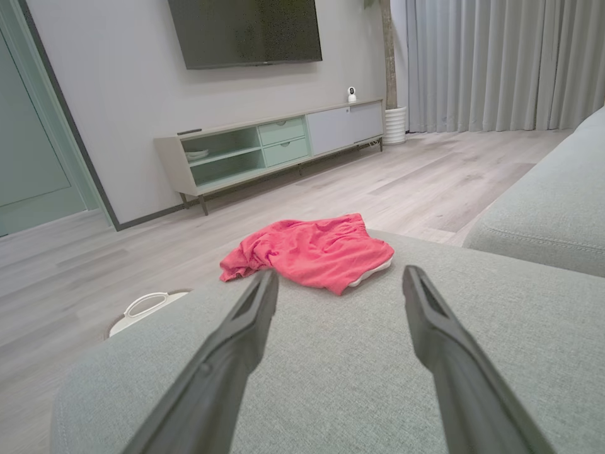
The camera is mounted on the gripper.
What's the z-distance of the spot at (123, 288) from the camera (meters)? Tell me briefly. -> The camera is separated from the spot at (123, 288) by 1.397 m.
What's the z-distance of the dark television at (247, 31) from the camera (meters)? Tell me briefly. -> The camera is separated from the dark television at (247, 31) by 2.365 m.
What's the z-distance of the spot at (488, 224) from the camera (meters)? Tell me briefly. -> The camera is separated from the spot at (488, 224) by 0.552 m.
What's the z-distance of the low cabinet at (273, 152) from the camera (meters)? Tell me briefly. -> The camera is separated from the low cabinet at (273, 152) by 2.419 m.
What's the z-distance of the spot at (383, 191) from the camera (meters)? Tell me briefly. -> The camera is separated from the spot at (383, 191) by 1.968 m.
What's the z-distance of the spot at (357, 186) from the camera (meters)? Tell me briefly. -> The camera is separated from the spot at (357, 186) by 2.154 m.
